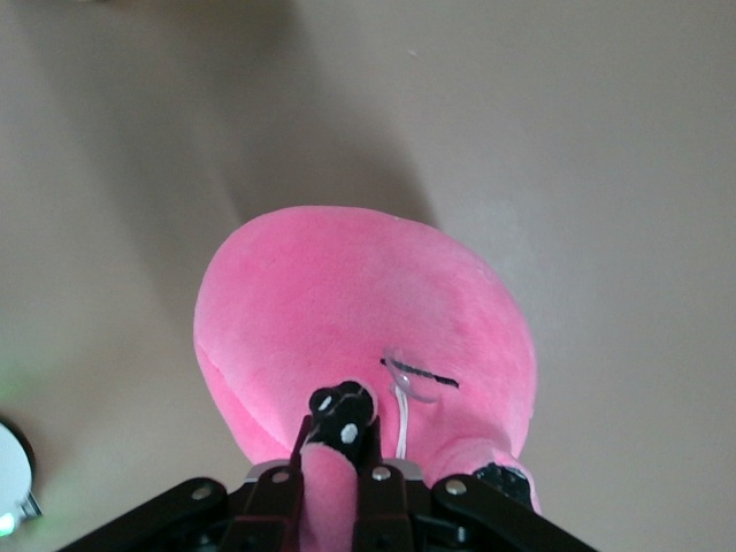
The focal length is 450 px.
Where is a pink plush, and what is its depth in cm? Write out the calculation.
Position in the image: (315, 293)
Edge pixels: (194, 317), (535, 372)
Span in pixels = √((535 − 194)² + (372 − 317)²) = 345 px
Physical span ≈ 15.3 cm
Depth = focal length × physical span / span in pixels = 450 × 15.3 / 345 = 20.0 cm
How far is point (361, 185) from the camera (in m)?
0.441
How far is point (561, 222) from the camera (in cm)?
42.8
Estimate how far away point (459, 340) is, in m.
0.179
